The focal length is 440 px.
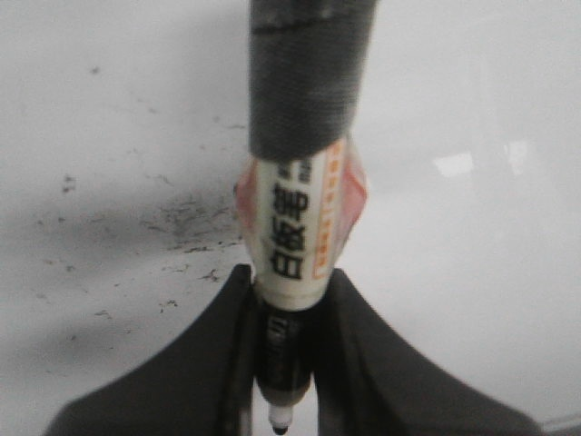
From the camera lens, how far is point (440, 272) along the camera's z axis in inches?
7.83

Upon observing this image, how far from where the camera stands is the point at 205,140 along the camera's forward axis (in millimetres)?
143

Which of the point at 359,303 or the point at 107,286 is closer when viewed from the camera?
the point at 359,303

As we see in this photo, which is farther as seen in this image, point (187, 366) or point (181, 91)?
point (181, 91)

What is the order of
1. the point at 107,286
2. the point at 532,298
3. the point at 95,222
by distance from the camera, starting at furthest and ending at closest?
the point at 532,298
the point at 107,286
the point at 95,222

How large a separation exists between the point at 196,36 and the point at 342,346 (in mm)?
89

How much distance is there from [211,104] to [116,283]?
0.292 feet

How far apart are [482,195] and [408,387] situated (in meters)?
0.122

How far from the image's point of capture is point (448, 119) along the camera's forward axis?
0.489 feet

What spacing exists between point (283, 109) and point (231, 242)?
10.8 centimetres

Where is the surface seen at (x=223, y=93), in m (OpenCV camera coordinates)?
(-0.020, -0.031, 0.134)

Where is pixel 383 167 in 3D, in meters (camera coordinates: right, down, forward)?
(0.033, -0.011, 0.158)

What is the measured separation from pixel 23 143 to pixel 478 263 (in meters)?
0.182

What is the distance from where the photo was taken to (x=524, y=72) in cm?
14.1

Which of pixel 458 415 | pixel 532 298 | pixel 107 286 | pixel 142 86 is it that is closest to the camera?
pixel 458 415

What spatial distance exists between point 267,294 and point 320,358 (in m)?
0.022

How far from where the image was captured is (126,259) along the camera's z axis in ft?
0.562

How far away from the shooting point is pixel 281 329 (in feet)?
0.337

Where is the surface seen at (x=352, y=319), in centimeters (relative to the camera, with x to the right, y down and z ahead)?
(1.3, 2.5, 9.2)

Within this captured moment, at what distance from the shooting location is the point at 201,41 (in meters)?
0.123

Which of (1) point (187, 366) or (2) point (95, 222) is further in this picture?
(2) point (95, 222)

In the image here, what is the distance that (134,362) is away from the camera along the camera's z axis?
0.213 m

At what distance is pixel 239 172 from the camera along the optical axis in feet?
0.501
